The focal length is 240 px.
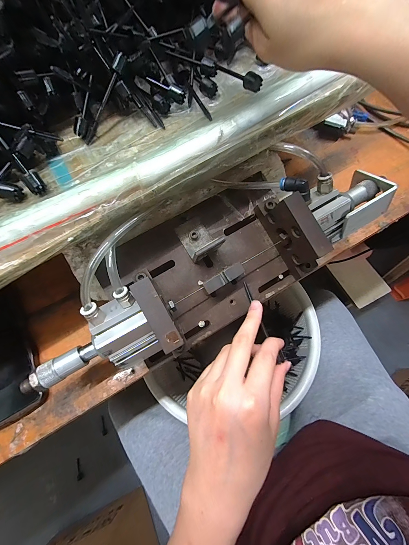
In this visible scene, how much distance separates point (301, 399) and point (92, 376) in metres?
0.357

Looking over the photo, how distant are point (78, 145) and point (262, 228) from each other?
22.8 cm

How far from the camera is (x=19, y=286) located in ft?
1.085

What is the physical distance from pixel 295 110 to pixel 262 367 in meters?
0.253

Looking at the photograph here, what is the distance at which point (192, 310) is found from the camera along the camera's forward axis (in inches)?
11.55

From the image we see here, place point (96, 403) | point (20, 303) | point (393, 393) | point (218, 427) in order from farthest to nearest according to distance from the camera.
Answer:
point (393, 393)
point (20, 303)
point (96, 403)
point (218, 427)

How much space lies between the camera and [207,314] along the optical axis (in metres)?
0.295

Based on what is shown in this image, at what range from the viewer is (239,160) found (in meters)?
0.250

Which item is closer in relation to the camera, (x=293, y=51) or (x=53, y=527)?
(x=293, y=51)

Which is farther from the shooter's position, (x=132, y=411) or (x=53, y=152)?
(x=132, y=411)

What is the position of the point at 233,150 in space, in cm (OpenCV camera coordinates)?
(2.8, -12.1, 23.9)

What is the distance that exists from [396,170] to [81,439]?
1179mm

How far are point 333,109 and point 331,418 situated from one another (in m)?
0.426

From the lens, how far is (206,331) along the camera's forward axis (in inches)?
11.51

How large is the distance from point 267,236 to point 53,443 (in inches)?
42.41

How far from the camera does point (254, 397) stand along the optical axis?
169mm

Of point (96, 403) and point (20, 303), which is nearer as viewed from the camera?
point (96, 403)

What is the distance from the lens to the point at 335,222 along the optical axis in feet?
0.894

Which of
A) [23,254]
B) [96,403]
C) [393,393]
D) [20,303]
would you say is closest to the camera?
[23,254]

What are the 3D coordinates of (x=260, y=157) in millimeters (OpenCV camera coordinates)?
(79, -163, 341)

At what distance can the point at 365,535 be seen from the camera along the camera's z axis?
7.87 inches

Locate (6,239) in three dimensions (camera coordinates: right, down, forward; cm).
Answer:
(-16.2, -2.7, 19.9)

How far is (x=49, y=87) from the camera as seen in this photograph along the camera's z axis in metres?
0.232
